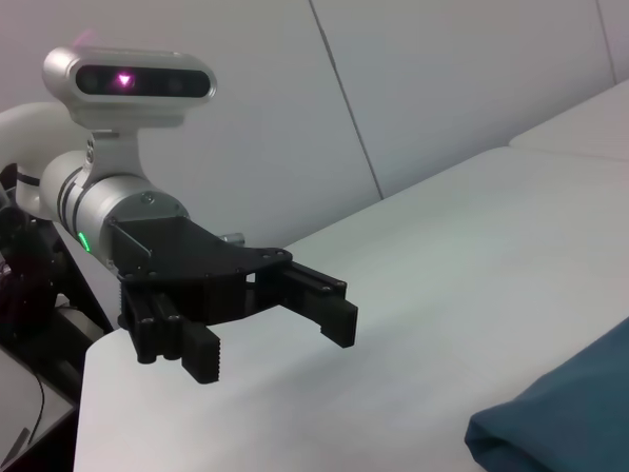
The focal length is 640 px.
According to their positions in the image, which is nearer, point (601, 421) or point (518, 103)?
point (601, 421)

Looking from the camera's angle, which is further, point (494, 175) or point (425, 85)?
point (425, 85)

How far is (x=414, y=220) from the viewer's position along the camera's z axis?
0.74 metres

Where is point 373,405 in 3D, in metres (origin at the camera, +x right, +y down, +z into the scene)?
(0.041, 0.116, 0.439)

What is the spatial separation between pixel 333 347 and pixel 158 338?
0.28 m

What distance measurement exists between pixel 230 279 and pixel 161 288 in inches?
1.31

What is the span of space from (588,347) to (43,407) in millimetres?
1727

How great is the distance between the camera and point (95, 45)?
2.494ft

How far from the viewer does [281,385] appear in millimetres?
520

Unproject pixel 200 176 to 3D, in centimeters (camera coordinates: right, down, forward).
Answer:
(-14.8, -7.7, 83.4)

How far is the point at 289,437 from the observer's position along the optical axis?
44.8cm

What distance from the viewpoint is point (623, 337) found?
0.39 metres

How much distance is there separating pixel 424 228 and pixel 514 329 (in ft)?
0.86

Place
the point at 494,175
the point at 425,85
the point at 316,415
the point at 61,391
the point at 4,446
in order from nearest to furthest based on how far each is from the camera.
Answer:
the point at 316,415
the point at 494,175
the point at 425,85
the point at 4,446
the point at 61,391

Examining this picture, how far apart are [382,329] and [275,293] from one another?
20.6cm

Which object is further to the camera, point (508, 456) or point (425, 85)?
point (425, 85)

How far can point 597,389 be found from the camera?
360 mm

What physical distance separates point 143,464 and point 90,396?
18.5 centimetres

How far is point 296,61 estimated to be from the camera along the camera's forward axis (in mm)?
824

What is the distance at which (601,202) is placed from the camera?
0.59 meters

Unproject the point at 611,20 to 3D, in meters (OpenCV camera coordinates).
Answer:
(0.422, -0.306, 0.912)

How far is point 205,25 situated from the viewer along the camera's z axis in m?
0.78

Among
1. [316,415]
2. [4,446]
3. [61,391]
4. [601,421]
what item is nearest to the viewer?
[601,421]
